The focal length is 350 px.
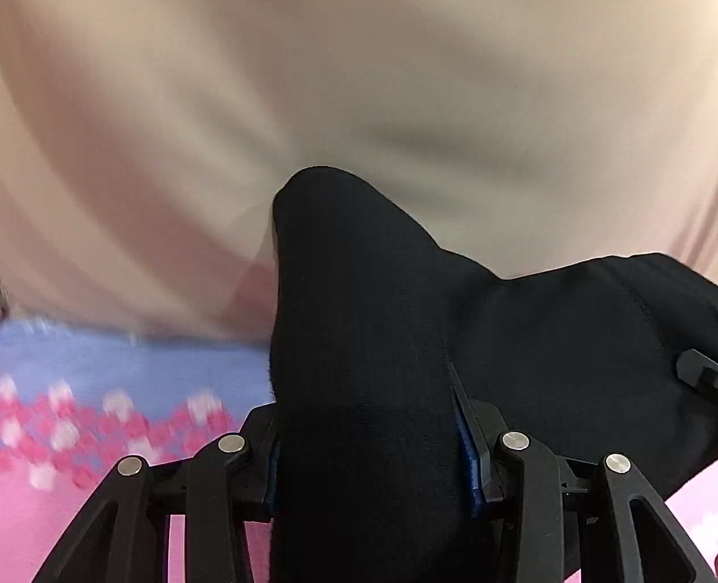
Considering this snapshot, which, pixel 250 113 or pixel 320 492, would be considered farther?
pixel 250 113

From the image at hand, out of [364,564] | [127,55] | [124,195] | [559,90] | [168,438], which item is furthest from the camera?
[168,438]

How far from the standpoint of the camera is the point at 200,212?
225 millimetres

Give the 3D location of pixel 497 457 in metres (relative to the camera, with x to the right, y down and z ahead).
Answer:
(0.035, 0.043, 0.079)

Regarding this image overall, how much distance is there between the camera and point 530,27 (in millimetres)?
156

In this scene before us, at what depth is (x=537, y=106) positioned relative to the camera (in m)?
0.190

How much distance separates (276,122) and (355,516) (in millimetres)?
193

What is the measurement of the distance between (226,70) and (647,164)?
0.339 m

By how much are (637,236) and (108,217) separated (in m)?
0.492

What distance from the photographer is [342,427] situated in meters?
0.089

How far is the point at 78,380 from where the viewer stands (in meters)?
0.312

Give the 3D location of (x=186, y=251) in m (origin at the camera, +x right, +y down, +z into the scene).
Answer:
(-0.139, -0.032, 0.259)

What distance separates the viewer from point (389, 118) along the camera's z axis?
191 millimetres

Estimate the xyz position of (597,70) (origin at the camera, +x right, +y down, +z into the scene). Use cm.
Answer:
(16.5, -15.4, 16.9)

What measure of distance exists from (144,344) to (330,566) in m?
0.403

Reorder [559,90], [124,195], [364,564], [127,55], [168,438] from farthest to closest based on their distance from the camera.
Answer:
[168,438] > [124,195] > [559,90] > [127,55] > [364,564]

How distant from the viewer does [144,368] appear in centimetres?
35.1

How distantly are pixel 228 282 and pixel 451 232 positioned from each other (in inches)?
7.33

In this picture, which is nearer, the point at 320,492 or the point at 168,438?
the point at 320,492

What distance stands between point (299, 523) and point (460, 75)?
22.6 centimetres

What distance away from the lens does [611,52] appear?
6.21 inches

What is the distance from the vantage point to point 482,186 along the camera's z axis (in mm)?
224
